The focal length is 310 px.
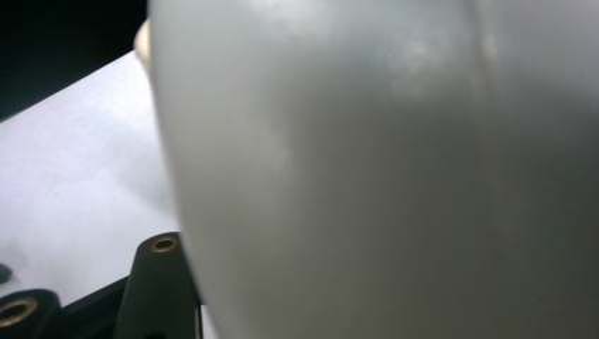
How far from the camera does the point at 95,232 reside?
302 millimetres

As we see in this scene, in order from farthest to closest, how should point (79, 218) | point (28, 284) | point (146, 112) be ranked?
point (146, 112) > point (79, 218) > point (28, 284)

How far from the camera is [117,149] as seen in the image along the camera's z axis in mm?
364

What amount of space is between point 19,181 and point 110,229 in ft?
0.43

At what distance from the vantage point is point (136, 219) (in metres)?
0.31

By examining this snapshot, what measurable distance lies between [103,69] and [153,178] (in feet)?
0.74

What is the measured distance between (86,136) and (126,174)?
8.7cm

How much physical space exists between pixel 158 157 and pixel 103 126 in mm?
95

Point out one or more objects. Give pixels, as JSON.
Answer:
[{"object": "white bottle", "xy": [387, 175]}]

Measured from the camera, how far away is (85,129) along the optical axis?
381 mm

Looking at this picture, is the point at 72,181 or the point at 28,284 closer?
the point at 28,284

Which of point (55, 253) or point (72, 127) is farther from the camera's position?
point (72, 127)

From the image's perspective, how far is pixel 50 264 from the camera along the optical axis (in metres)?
0.28

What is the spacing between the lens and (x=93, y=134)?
0.38 meters

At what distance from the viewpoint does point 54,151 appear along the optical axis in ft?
1.18

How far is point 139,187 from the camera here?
33.4 cm

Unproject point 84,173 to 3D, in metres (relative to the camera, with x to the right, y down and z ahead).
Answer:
(-0.242, 0.003, 0.343)

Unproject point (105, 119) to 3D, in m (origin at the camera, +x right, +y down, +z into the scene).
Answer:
(-0.248, -0.065, 0.392)
